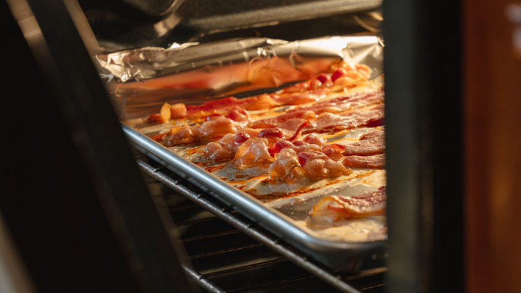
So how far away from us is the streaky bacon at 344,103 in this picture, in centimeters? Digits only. 92.8
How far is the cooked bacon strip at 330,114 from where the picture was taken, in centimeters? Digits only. 88.2
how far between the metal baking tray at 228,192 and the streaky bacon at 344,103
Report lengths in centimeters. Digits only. 30.7
